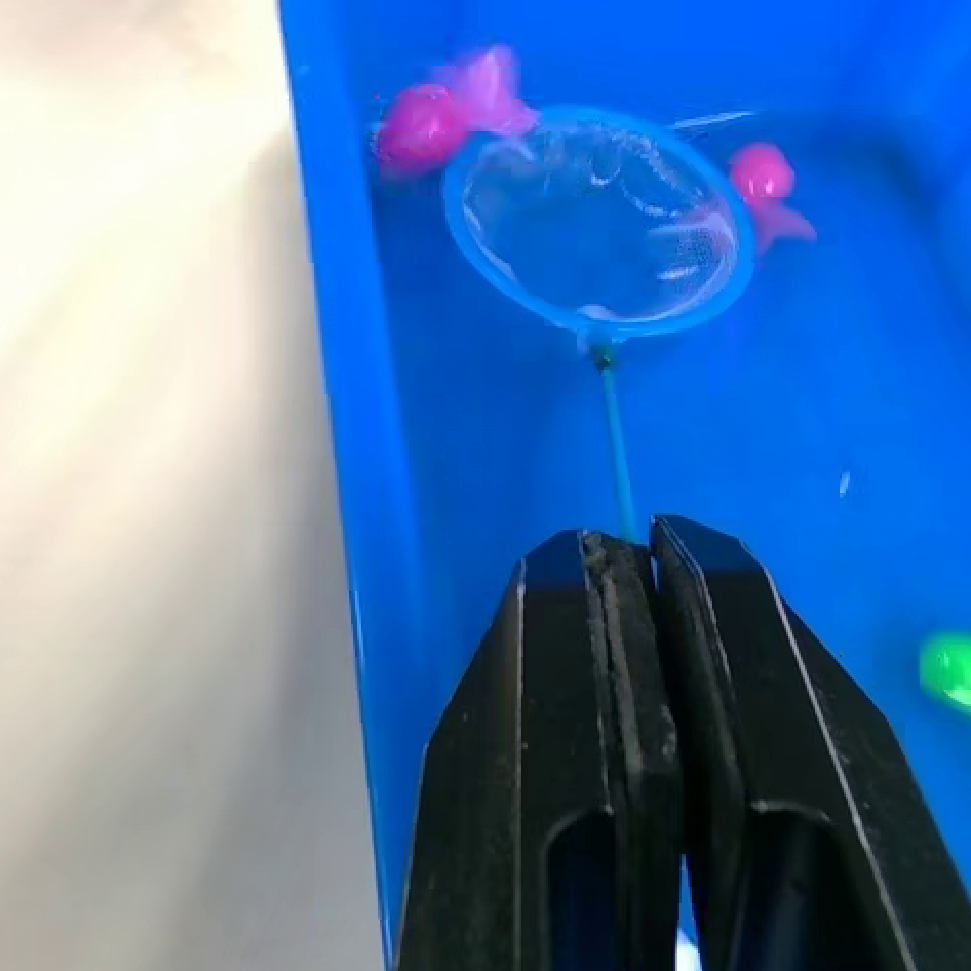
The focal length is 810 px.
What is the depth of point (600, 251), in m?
0.194
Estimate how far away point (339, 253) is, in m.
0.130
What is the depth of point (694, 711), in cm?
6.5
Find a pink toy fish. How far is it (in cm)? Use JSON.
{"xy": [762, 173], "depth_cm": 22.5}
